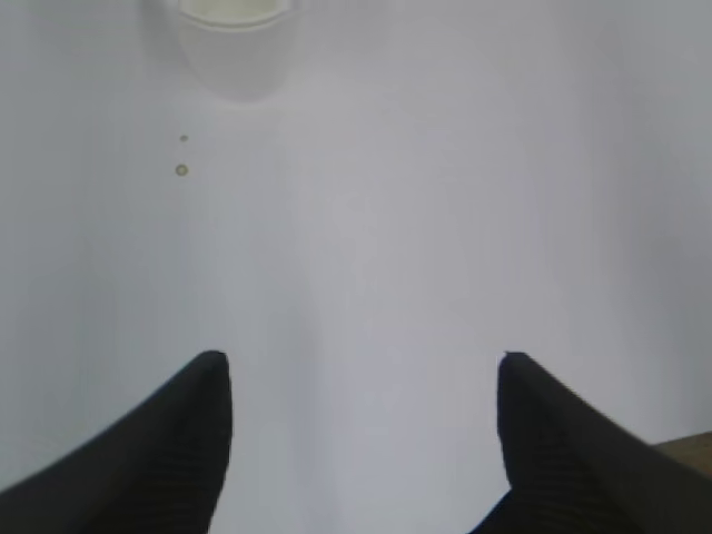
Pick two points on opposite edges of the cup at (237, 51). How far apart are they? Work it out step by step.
Actual span ≈ 5.6 cm
Opposite edges: (185, 51), (289, 51)
Span in pixels = 289 - 185 = 104 px
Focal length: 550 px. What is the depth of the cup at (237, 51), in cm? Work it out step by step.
Depth = focal length · actual span / span in pixels = 550 · 5.6 / 104 = 29.6 cm
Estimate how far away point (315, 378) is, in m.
0.303
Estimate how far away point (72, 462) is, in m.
0.078
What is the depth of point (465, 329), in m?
0.321
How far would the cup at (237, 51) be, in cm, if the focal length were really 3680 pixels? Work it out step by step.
Depth = focal length · actual span / span in pixels = 3680 · 5.6 / 104 = 198.2 cm
